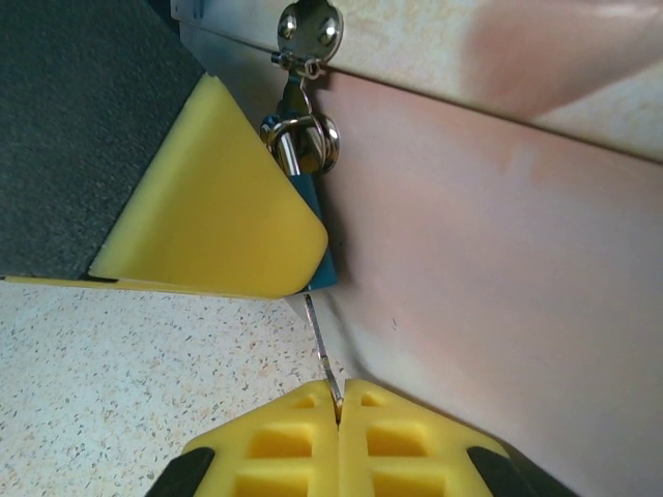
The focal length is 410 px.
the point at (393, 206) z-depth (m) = 0.076
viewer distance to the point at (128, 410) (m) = 0.225
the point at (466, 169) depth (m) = 0.061
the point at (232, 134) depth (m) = 0.066
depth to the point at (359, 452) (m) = 0.063
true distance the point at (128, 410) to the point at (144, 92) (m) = 0.217
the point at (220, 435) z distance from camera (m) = 0.068
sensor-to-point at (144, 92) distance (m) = 0.061
